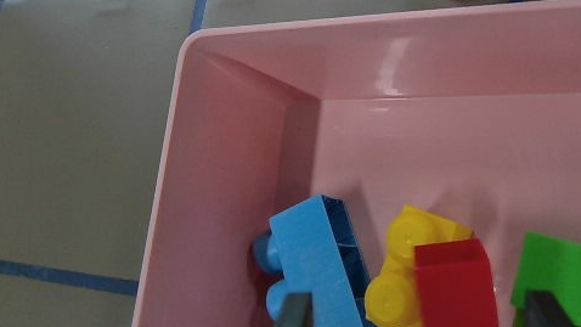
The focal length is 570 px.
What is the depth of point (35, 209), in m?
0.454
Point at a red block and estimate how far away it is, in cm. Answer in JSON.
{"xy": [455, 289], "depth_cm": 23.2}
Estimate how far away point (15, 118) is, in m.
0.489
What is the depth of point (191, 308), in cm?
30.5
